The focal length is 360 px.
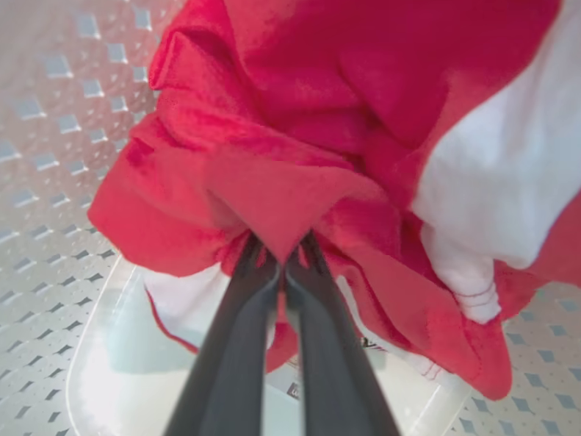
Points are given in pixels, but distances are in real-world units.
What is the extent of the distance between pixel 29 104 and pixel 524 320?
225 millimetres

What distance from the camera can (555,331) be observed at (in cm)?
17.3

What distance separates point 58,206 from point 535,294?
0.710ft

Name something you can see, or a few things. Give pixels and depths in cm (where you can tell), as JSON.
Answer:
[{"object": "red-white garment", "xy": [352, 97]}, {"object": "sticker", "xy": [117, 376], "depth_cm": 18.6}]

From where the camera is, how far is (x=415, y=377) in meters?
0.203

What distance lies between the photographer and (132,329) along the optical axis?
18.3 cm

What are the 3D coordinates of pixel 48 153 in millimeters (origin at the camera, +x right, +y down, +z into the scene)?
(-66, -17, 93)

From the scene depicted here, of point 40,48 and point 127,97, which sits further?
point 127,97

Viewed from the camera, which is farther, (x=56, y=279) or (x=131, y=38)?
(x=56, y=279)

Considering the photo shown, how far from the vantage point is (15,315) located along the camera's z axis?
0.371ft

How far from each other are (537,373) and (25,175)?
0.218 m

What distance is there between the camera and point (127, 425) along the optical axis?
19.0 cm

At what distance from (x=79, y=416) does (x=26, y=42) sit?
171mm

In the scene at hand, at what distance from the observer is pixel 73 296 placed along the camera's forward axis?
143 mm

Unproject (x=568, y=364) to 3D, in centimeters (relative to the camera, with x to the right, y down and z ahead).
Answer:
(12.2, 6.4, 16.1)

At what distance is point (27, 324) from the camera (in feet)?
0.399

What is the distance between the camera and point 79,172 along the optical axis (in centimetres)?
10.9

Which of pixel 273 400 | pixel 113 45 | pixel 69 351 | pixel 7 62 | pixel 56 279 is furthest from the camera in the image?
pixel 273 400
